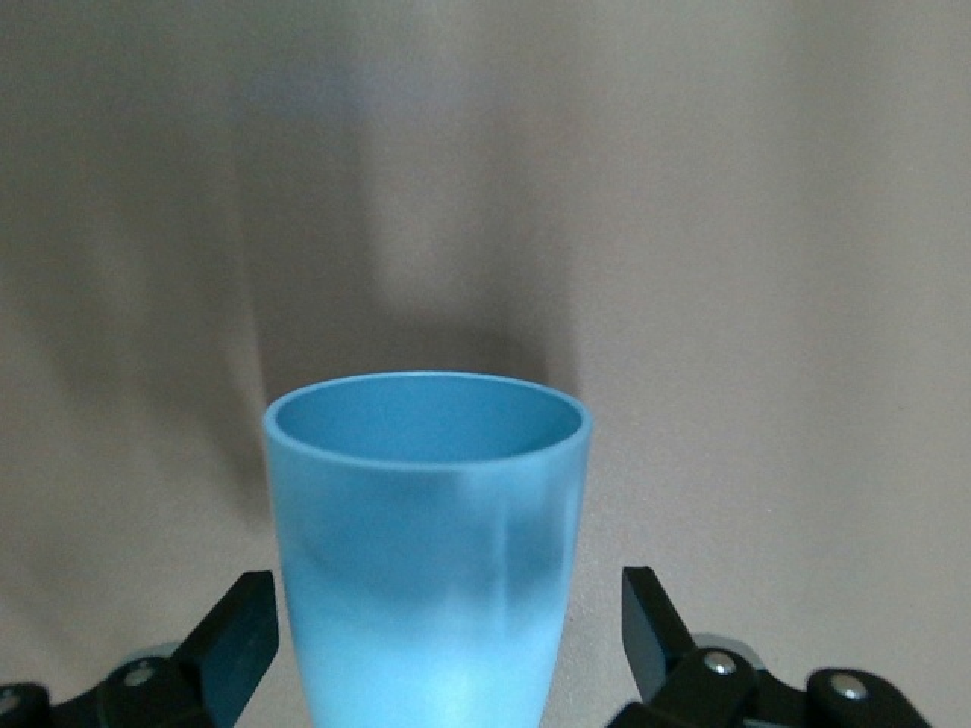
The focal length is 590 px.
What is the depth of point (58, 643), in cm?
18.0
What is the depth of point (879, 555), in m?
0.218
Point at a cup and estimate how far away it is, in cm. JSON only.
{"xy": [427, 489], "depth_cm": 11.9}
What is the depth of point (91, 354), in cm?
17.2
